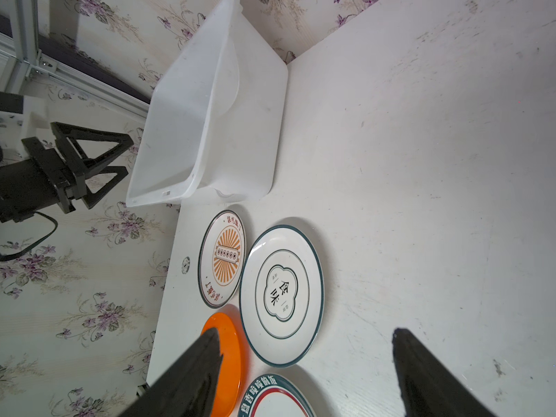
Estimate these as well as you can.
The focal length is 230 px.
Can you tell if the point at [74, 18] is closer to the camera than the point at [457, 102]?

No

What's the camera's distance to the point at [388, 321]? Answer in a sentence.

I'd say 0.23 m.

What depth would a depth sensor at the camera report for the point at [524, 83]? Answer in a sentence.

Its depth is about 0.18 m.

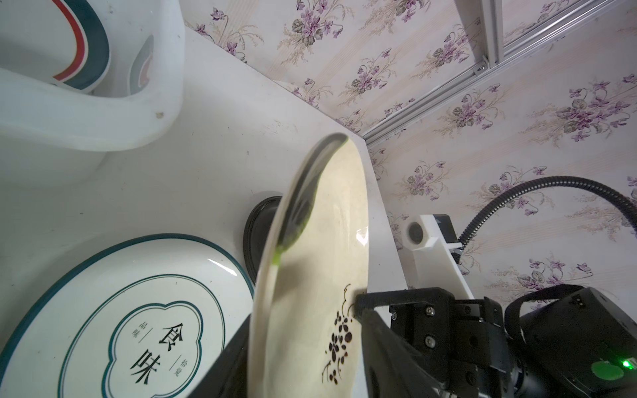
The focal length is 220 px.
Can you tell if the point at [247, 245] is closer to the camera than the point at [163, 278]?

No

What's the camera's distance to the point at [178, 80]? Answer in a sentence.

I'd say 0.13 m.

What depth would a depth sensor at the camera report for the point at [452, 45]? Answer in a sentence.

Its depth is about 0.55 m.

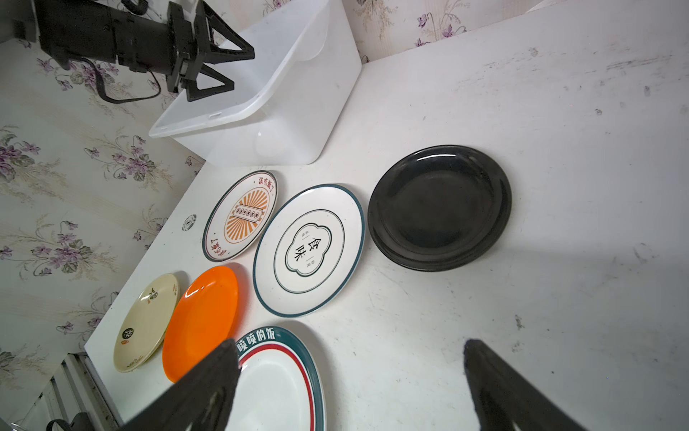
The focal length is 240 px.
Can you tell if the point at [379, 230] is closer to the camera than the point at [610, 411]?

No

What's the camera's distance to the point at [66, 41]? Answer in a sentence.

I'd say 0.26 m.

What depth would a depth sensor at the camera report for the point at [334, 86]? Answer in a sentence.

Its depth is about 0.43 m.

